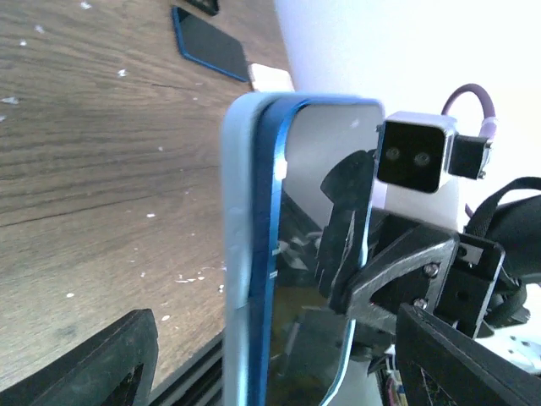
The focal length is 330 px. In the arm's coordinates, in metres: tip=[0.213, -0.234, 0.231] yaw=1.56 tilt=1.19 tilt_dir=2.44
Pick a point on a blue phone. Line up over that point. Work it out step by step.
Blue phone: at (299, 340)
Spot straight below the gripper: (237, 327)
Offset right in the picture ≈ 0.039 m
Offset up in the picture ≈ -0.005 m
Picture right, in the arm's axes = (cos(yaw), sin(yaw)) = (cos(1.56), sin(1.56)) = (0.011, 1.000)
Picture up, in the arm's axes = (-sin(yaw), cos(yaw)) = (-1.000, 0.011)
Move = offset right × picture right + offset up × picture up = 0.039 × (0.011, 1.000) + (-0.005) × (-1.000, 0.011) = (0.005, 0.039) m
Goal = tip + move = (0.213, -0.234) + (0.005, 0.039) = (0.218, -0.195) m
Length of the move = √(0.005² + 0.039²) = 0.039 m
Lined up already (within 0.02 m)? 0.039 ≥ 0.02, so no
